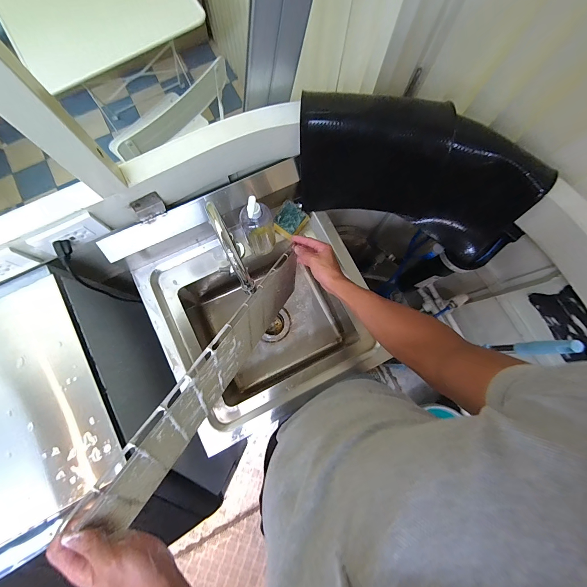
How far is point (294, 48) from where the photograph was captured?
509mm

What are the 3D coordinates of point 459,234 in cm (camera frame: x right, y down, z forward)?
(37.1, -13.2, 65.0)

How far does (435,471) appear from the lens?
19.2 centimetres

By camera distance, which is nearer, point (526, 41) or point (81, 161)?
point (81, 161)

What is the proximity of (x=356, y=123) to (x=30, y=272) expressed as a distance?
724mm

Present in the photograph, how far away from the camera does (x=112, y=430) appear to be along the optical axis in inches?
20.77

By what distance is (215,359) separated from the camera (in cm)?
47.2

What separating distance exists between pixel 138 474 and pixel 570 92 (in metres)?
0.964

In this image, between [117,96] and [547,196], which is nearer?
[547,196]

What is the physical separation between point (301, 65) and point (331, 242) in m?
0.648

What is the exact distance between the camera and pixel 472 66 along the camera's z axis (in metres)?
0.670

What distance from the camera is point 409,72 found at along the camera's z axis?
74.6 centimetres

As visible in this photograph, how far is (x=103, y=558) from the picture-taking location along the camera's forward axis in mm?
315

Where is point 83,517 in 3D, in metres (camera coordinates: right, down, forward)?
(-0.234, 0.249, 0.324)

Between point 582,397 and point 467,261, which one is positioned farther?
point 467,261

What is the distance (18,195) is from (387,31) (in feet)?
6.354

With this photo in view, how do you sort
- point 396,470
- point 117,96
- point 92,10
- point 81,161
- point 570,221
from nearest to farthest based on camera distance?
1. point 396,470
2. point 81,161
3. point 570,221
4. point 92,10
5. point 117,96

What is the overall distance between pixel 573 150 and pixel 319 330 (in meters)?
0.691

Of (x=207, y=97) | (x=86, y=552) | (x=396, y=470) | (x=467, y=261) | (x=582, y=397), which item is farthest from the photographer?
(x=207, y=97)

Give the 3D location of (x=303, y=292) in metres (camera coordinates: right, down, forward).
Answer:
(0.030, -0.003, 0.895)

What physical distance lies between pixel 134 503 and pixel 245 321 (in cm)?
30.9

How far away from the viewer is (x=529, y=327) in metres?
0.773

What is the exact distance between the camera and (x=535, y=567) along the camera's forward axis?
139 millimetres
